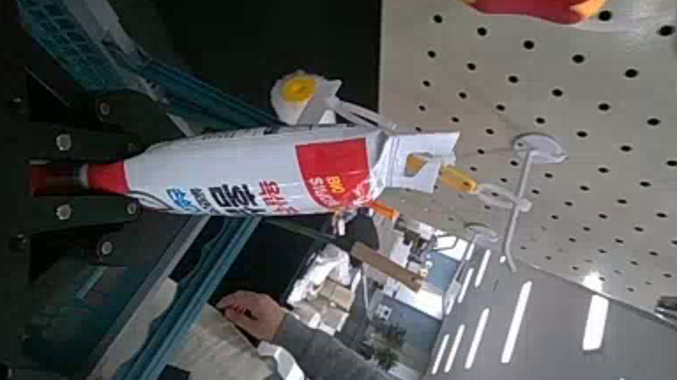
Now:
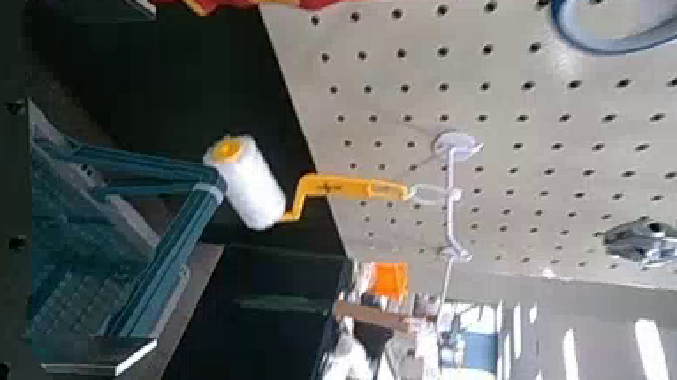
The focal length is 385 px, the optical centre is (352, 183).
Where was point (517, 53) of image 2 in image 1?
[662, 88]
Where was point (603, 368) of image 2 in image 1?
[548, 319]
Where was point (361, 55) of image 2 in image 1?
[481, 31]
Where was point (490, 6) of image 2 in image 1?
[664, 31]
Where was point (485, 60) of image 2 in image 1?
[621, 83]
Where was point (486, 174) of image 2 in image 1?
[554, 181]
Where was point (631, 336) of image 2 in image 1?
[586, 304]
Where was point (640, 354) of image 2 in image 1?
[585, 317]
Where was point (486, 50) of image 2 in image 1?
[629, 73]
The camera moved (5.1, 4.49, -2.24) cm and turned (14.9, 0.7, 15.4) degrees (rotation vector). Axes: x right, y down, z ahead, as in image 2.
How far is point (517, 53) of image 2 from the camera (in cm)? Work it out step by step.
In image 1: (662, 88)
Lens distortion: small
Without the rotation = (662, 88) rotated by (-14.9, -0.7, -15.4) degrees = (617, 116)
Parallax in x = 617 - 517 = 100 px
Pixels from centre = 617 - 352 = 265 px
Depth = (focal length * move right - pixels from centre * move ahead) / parallax = (385 * 5.1 - 265 * (-2.24)) / 100 = (1963.5 - (-593.6)) / 100 = 2557.1 / 100 = 25.6 cm
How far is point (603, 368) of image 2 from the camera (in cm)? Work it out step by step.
In image 1: (548, 319)
Lens distortion: small
Without the rotation = (548, 319) rotated by (-14.9, -0.7, -15.4) degrees = (611, 376)
Parallax in x = 611 - 603 = 8 px, too small to triangulate
Depth: about 349.4 cm
